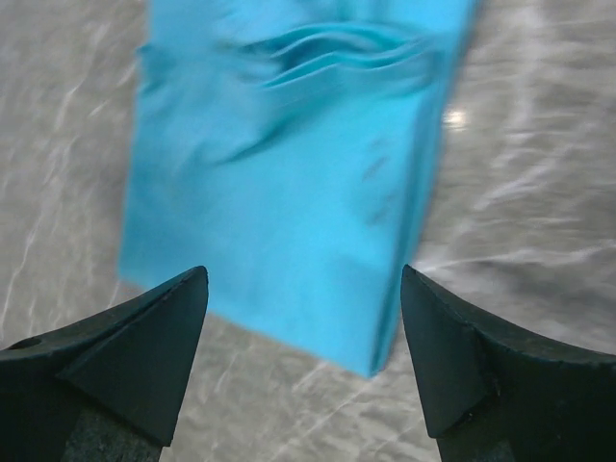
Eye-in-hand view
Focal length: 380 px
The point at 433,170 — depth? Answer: 200 millimeters.
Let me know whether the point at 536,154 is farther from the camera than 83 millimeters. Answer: Yes.
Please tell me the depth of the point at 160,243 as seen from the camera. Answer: 291 millimeters.
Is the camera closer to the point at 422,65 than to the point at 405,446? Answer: Yes.
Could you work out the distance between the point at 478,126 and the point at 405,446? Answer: 197 millimeters.
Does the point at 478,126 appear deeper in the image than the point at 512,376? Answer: Yes.
